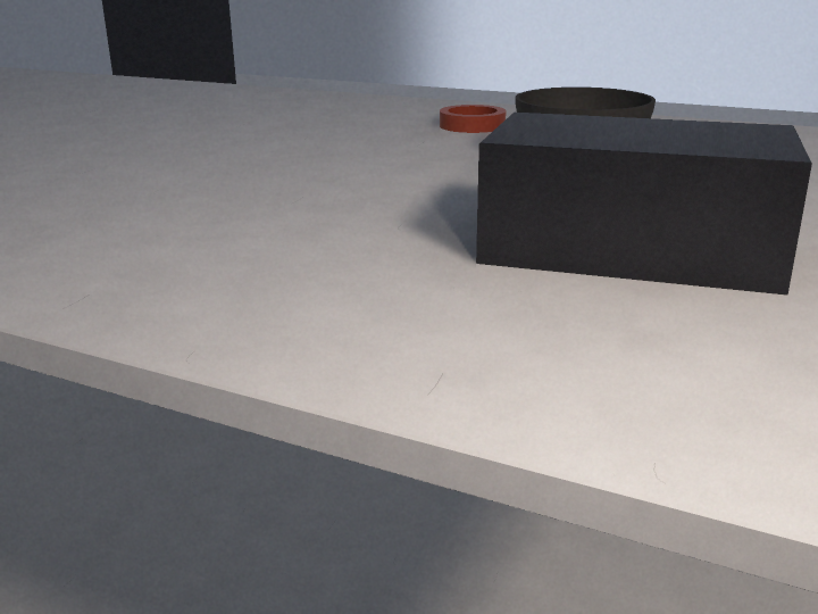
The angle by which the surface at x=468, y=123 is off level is 90°.
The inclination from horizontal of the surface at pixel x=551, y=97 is 80°.
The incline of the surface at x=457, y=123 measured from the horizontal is 90°.
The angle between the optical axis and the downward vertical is 67°.
